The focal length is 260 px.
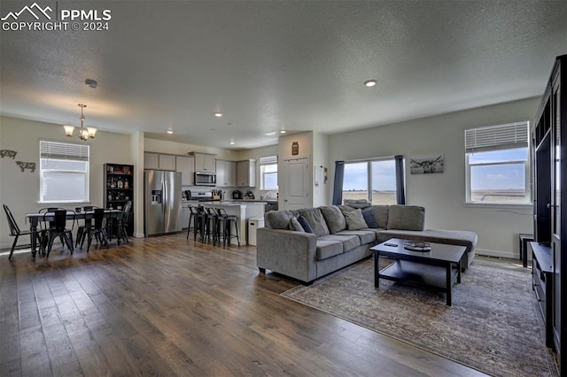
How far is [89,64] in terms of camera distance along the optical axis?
3115mm

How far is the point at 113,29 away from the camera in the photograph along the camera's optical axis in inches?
97.2

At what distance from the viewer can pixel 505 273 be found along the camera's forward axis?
3.84 metres

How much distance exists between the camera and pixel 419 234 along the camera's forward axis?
4.35 meters

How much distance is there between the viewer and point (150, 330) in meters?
2.33

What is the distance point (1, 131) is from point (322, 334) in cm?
744

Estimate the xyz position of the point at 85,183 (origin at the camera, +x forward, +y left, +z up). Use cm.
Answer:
(656, 500, 12)

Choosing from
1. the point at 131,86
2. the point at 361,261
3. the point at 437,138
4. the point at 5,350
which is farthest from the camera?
the point at 437,138

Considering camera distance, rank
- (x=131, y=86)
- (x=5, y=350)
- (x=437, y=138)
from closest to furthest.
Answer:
(x=5, y=350)
(x=131, y=86)
(x=437, y=138)

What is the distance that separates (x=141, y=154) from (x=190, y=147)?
2.04 metres

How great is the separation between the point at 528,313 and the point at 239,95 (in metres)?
4.52

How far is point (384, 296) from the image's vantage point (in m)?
3.04

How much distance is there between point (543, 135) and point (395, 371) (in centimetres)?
281

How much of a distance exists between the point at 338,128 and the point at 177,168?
517 cm

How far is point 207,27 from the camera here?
246 cm

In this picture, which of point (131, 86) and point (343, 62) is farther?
point (131, 86)

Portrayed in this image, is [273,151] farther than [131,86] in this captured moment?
Yes

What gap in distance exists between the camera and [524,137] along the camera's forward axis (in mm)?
4562

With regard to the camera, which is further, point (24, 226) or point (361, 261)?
point (24, 226)

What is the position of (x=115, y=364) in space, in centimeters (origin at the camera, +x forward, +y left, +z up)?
(188, 121, -127)

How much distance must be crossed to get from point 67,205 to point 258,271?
539cm

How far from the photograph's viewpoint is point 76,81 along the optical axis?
362cm

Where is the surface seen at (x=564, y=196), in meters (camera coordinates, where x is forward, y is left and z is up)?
(1.75, -1.89, -0.05)
